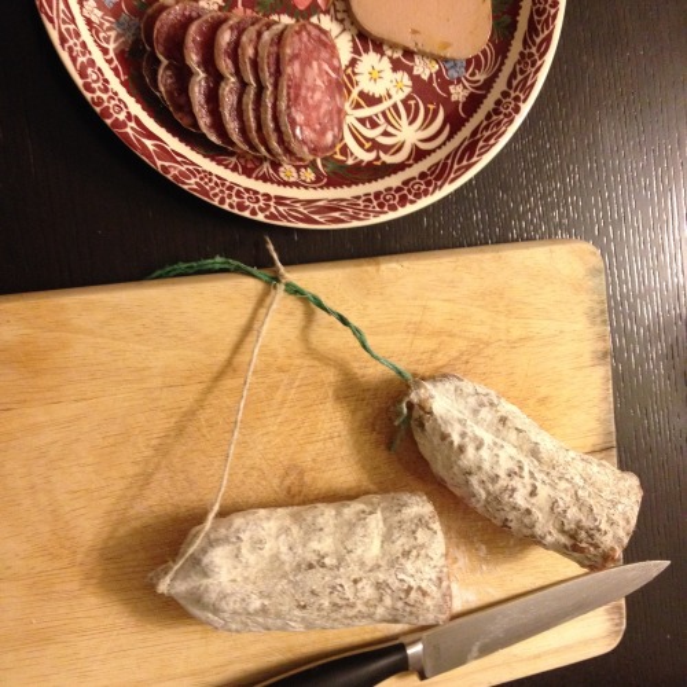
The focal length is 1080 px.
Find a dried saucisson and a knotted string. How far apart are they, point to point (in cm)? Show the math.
Dried saucisson: at (524, 471), depth ≈ 46.9 cm
Knotted string: at (234, 434), depth ≈ 46.1 cm
Gap in the image plane ≈ 12.7 cm
Depth gap = 46.9 - 46.1 = 0.8 cm
Straight-line distance = √(gap in the image plane² + depth gap²) = √(12.7² + 0.8²) = 12.7 cm
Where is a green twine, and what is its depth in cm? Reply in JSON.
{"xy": [289, 290], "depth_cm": 47.6}
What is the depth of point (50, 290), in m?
0.461
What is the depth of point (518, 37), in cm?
50.7
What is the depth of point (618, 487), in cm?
49.1
